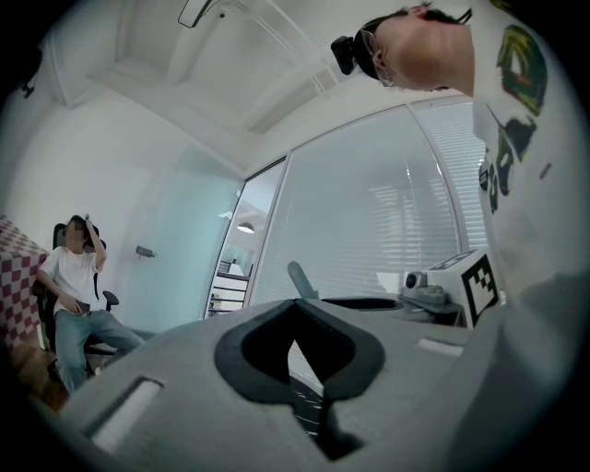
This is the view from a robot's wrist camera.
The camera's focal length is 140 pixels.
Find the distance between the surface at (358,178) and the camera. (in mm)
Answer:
about 716mm
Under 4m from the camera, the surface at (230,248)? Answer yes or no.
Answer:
yes
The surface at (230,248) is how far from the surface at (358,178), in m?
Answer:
about 2.232m
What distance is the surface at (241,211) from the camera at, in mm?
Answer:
about 2469mm
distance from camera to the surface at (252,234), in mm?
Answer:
about 2559mm
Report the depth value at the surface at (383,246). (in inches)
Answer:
about 21.0in
